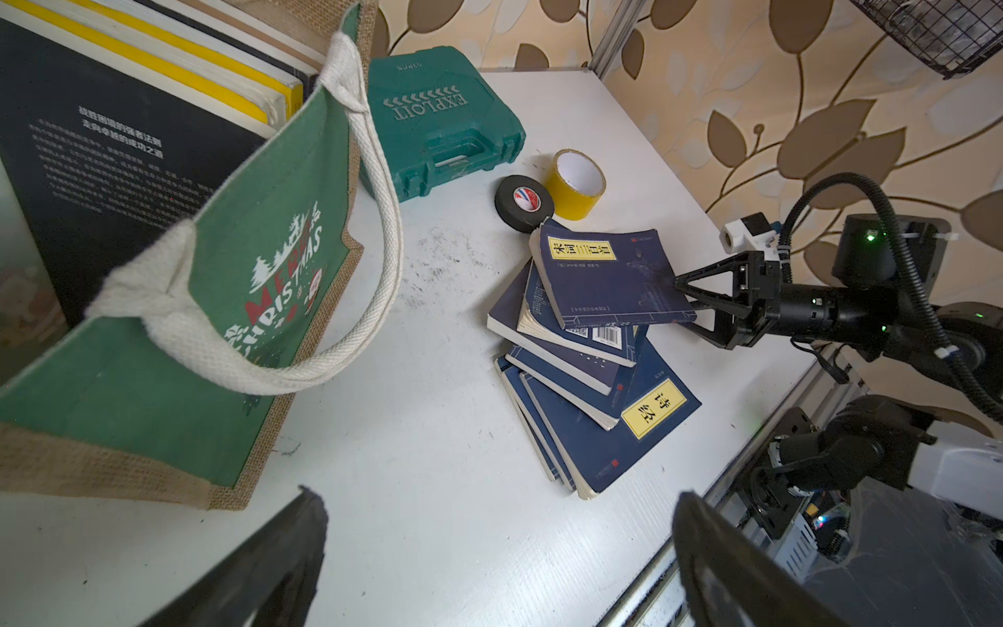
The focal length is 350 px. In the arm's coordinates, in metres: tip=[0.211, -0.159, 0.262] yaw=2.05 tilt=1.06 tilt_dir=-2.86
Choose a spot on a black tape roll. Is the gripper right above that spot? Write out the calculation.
Black tape roll: pixel (524, 203)
Going straight down, the gripper lands at: (398, 534)
Gap right in the picture ≈ 0.113 m
Gap up in the picture ≈ 0.376 m
Picture right, in the arm's axes = (cos(yaw), sin(yaw)) = (cos(2.05), sin(2.05)) = (-0.461, 0.887)
Picture up, in the arm's axes = (-sin(yaw), cos(yaw)) = (-0.887, -0.461)
Move = gap right × picture right + gap up × picture up = 0.113 × (-0.461, 0.887) + 0.376 × (-0.887, -0.461) = (-0.386, -0.073) m
Goal = tip + move = (0.211, -0.159) + (-0.386, -0.073) = (-0.175, -0.232) m
Distance to move = √((-0.386)² + (-0.073)²) = 0.393 m
Lined up (within 0.02 m)? 0.393 ≥ 0.02, so no
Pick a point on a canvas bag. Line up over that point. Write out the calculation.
Canvas bag: pixel (148, 410)
Going straight down, the gripper lands at: (398, 534)
Gap right in the picture ≈ -0.122 m
Gap up in the picture ≈ 0.035 m
Picture right, in the arm's axes = (cos(yaw), sin(yaw)) = (cos(2.05), sin(2.05)) = (-0.461, 0.887)
Picture up, in the arm's axes = (-sin(yaw), cos(yaw)) = (-0.887, -0.461)
Move = gap right × picture right + gap up × picture up = -0.122 × (-0.461, 0.887) + 0.035 × (-0.887, -0.461) = (0.025, -0.124) m
Goal = tip + move = (0.211, -0.159) + (0.025, -0.124) = (0.236, -0.283) m
Distance to move = √(0.025² + (-0.124)²) = 0.126 m
Lined up before moving (within 0.02 m)? 0.126 ≥ 0.02, so no
